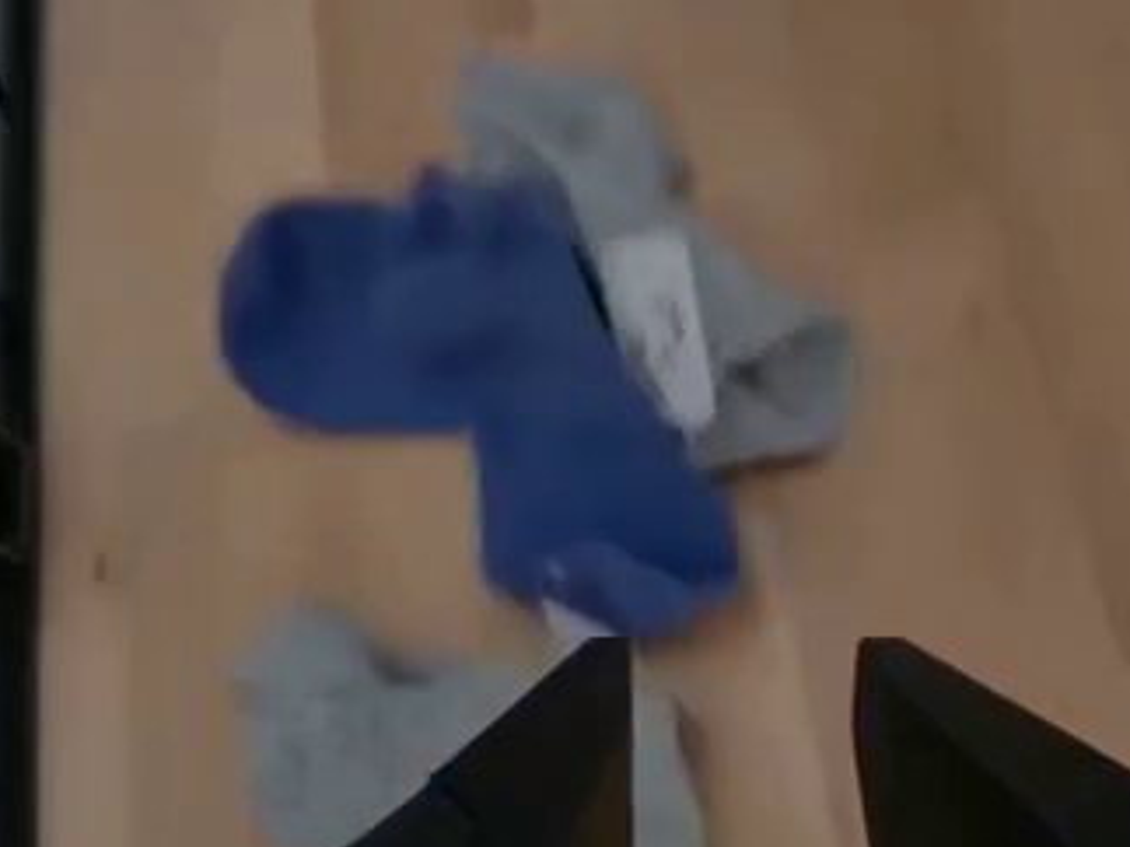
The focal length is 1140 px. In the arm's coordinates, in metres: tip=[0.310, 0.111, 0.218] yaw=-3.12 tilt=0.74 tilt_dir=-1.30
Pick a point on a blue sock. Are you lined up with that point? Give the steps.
Blue sock: at (505, 397)
Where the gripper would land if lowered vertically: (846, 827)
Gap right in the image ≈ -0.096 m
Gap up in the image ≈ 0.129 m
Image right, in the arm's axes = (cos(yaw), sin(yaw)) = (cos(-3.12), sin(-3.12)) = (-1.000, -0.022)
Image up, in the arm's axes = (-sin(yaw), cos(yaw)) = (0.022, -1.000)
Move = gap right * image right + gap up * image up = -0.096 * (-1.000, -0.022) + 0.129 * (0.022, -1.000) = (0.099, -0.127) m
Target = tip + move = (0.310, 0.111) + (0.099, -0.127) = (0.409, -0.016) m
Length of the move = sqrt(0.099^2 + (-0.127)^2) = 0.161 m
Lined up (within 0.02 m)? 0.161 >= 0.02, so no
